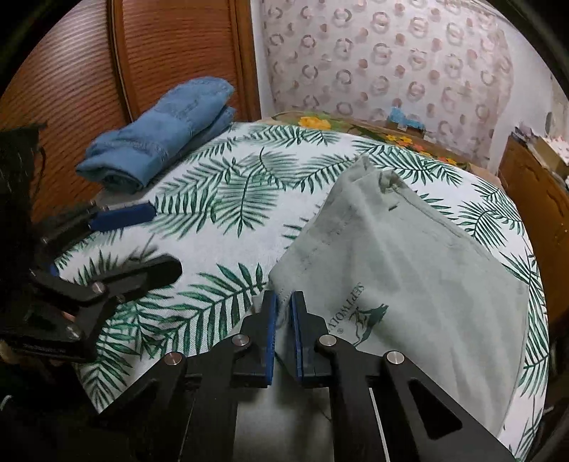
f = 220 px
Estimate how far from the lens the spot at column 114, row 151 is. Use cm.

Approx. 26.7 centimetres

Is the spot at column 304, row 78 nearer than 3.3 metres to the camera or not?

Yes

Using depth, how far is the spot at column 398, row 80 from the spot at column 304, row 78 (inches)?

Approx. 35.4 inches

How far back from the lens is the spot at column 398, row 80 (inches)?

Approx. 52.4 inches

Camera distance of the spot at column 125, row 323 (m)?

Approx. 0.150 metres

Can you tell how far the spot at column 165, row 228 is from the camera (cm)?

Approx. 22.8 centimetres

